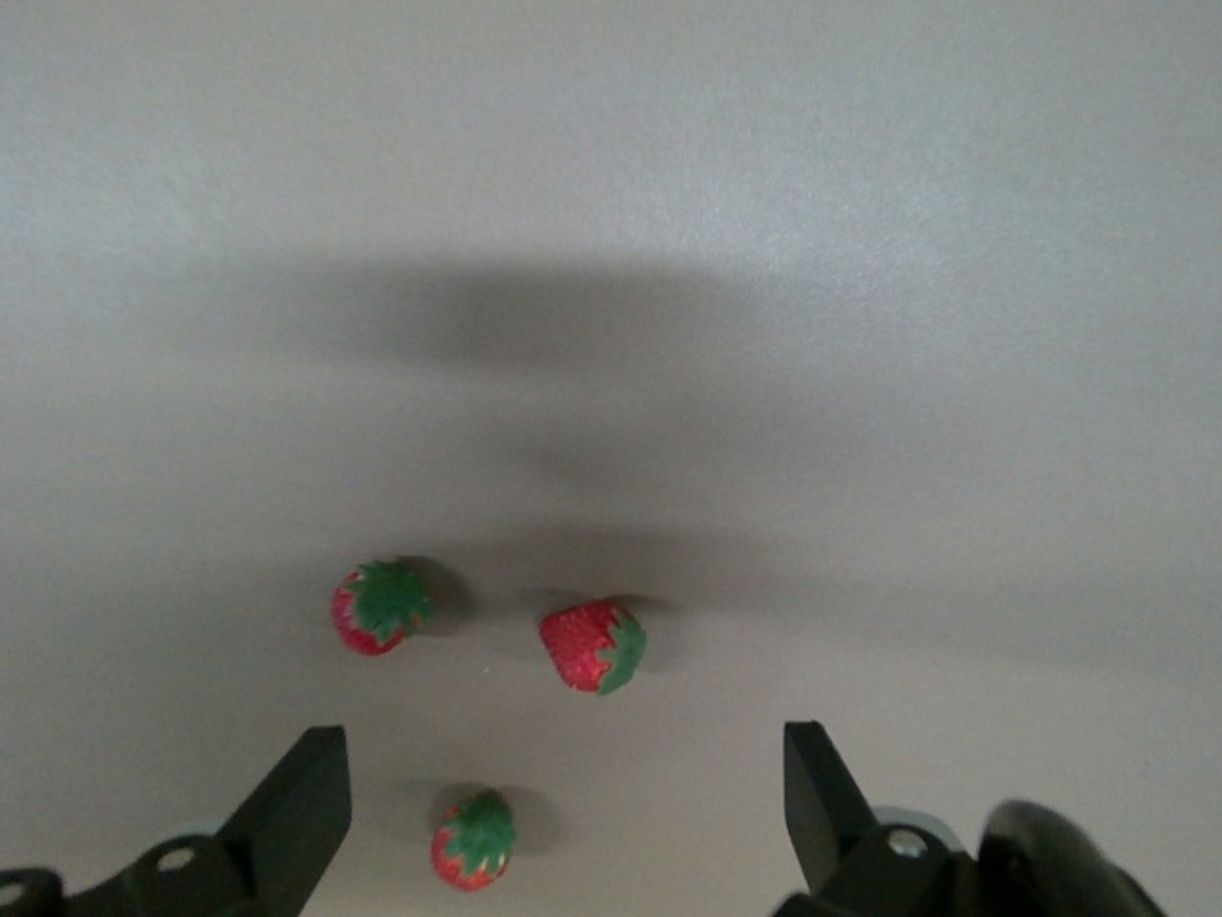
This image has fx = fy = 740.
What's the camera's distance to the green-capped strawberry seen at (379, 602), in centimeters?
26.0

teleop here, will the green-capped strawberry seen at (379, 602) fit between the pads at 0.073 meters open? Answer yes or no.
yes

